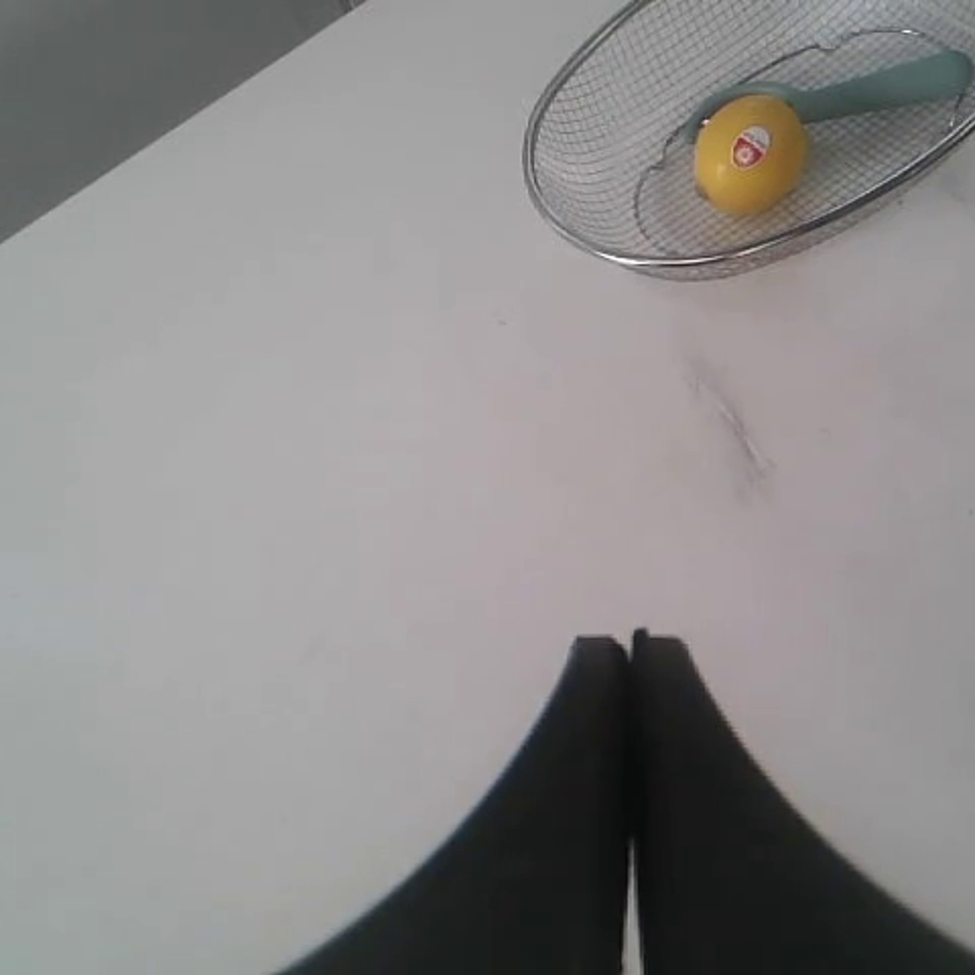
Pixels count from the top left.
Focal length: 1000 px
The width of the lemon is 57 millimetres.
A straight line from the pale blue-grey handle at x=939, y=76 to the lemon at x=750, y=151 would be 124 millimetres long.
Looking through the camera, the pale blue-grey handle is about 550 millimetres away.
